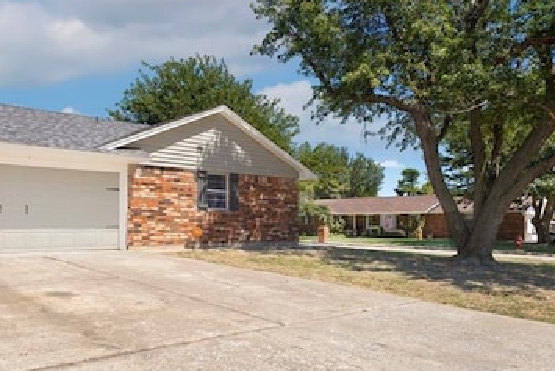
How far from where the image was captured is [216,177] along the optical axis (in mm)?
14901

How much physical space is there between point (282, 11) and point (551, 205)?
23.6 metres

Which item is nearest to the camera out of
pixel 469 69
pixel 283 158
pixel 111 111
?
pixel 469 69

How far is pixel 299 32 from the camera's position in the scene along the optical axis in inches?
551

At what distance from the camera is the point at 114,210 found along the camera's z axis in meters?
12.6

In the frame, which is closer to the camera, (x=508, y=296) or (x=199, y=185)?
(x=508, y=296)

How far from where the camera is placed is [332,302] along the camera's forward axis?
23.0 ft

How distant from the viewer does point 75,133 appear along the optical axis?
12.9 meters

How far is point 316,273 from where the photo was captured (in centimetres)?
1007

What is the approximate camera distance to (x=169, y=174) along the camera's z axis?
13682 mm

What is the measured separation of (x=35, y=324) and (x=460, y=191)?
92.9 feet

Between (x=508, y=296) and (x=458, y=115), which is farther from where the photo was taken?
(x=458, y=115)

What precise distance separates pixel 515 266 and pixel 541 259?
6018mm

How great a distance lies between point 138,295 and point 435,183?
1019 centimetres

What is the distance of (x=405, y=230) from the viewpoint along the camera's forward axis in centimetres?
4297

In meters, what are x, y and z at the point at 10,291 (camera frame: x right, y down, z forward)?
(-3.63, 1.44, 6.34)

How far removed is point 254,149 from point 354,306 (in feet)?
30.9

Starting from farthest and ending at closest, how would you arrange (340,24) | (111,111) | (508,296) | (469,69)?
(111,111) → (340,24) → (469,69) → (508,296)

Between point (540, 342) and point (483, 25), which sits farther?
point (483, 25)

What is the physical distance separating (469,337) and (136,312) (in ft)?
12.1

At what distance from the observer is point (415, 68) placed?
12184mm

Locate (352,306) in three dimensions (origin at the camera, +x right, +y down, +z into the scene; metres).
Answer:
(0.99, 1.64, 6.90)

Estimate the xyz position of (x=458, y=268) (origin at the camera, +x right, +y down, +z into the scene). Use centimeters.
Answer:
(421, 198, 1241)
